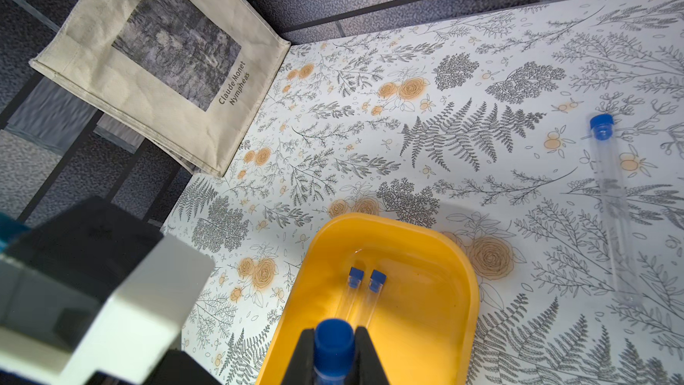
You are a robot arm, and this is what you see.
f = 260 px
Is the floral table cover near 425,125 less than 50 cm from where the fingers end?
yes
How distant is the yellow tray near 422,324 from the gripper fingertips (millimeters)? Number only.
193
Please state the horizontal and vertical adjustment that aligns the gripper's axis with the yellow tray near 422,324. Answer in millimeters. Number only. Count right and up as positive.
(89, -130)
